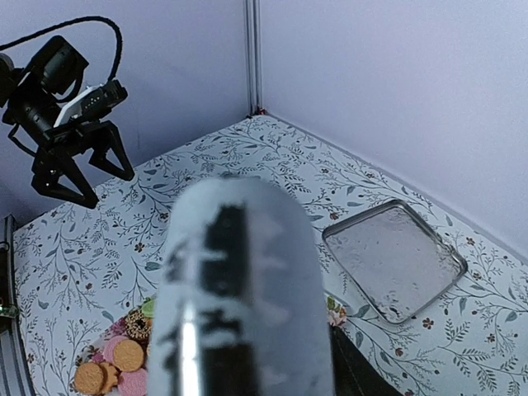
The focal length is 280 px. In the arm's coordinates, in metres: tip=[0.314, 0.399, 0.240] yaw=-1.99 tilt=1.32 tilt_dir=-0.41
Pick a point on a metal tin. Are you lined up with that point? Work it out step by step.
Metal tin: at (394, 257)
Going straight down, the gripper lands: below the image
Error right in the image ≈ 0.186 m
Error up in the image ≈ 0.199 m
Image right, in the arm's axes = (cos(yaw), sin(yaw)) = (cos(-1.99), sin(-1.99)) = (-0.407, -0.913)
Image up, in the arm's axes = (-sin(yaw), cos(yaw)) = (0.913, -0.407)
Move = error right · image right + error up · image up = 0.186 · (-0.407, -0.913) + 0.199 · (0.913, -0.407) = (0.106, -0.251) m
New position = tip + move = (0.314, 0.399) + (0.106, -0.251) = (0.420, 0.148) m
Distance to move = √(0.106² + (-0.251)²) = 0.272 m
Lined up (within 0.02 m)? 0.272 ≥ 0.02, so no
